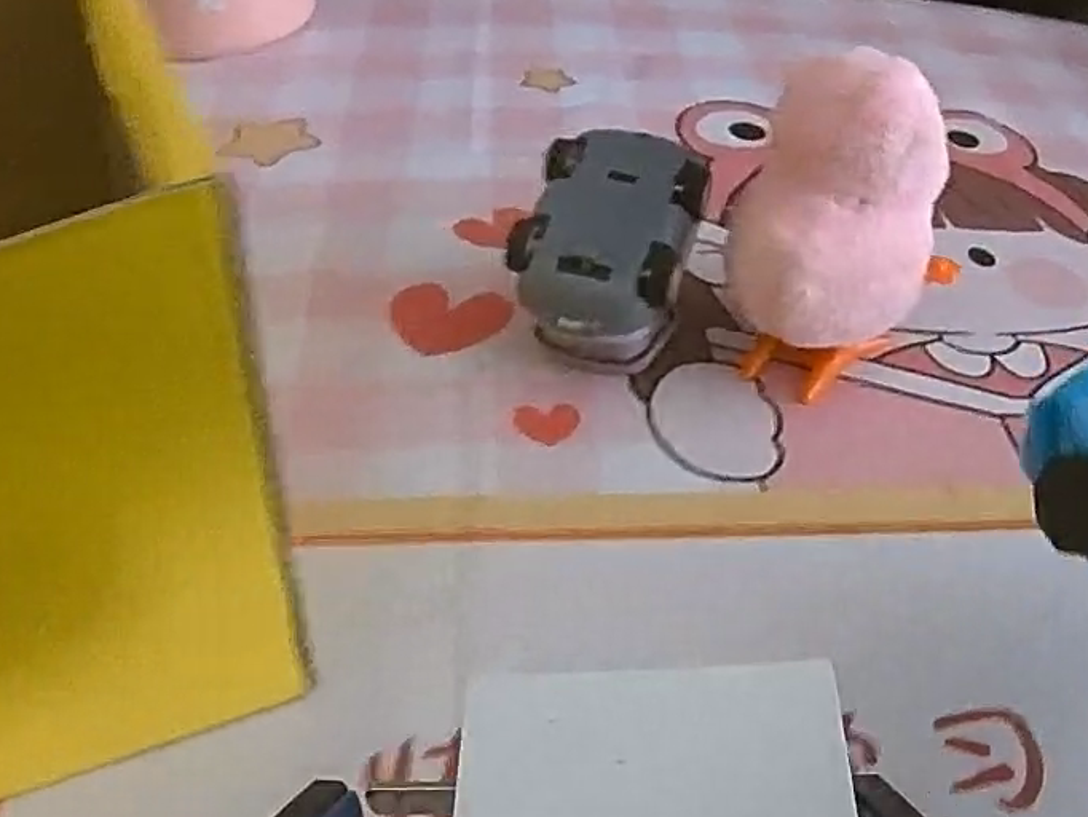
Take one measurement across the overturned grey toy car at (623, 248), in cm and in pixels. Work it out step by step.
True size ≈ 4.2 cm
Opposite edges: (523, 219), (684, 266)
Apparent size = √((684 - 523)² + (266 - 219)²) = 168 px
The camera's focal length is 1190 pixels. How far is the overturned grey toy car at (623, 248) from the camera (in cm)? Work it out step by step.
Depth = focal length × true size / apparent size = 1190 × 4.2 / 168 = 29.8 cm
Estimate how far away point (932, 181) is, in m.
0.28
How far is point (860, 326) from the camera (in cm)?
28.7
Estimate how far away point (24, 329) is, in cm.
14.9
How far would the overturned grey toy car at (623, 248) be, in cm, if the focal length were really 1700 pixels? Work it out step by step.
Depth = focal length × true size / apparent size = 1700 × 4.2 / 168 = 42.5 cm
